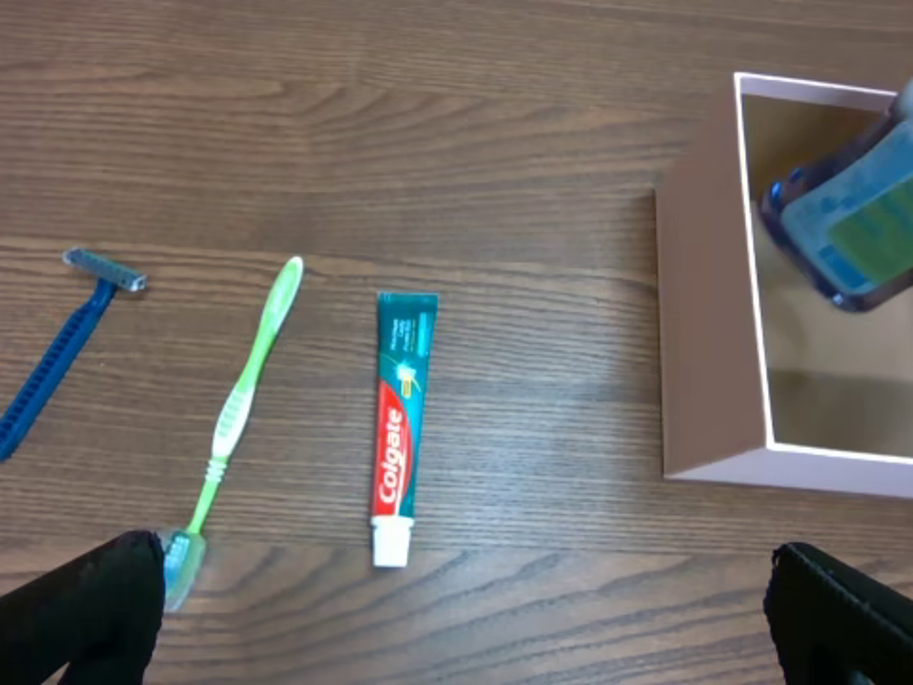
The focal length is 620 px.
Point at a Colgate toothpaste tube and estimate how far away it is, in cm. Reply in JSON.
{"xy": [396, 427], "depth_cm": 31.3}
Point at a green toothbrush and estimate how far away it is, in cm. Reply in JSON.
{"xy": [240, 411], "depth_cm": 31.8}
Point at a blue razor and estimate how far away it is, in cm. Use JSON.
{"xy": [61, 352], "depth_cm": 32.0}
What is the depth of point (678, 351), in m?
0.33
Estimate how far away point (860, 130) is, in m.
0.33
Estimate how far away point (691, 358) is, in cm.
31.4
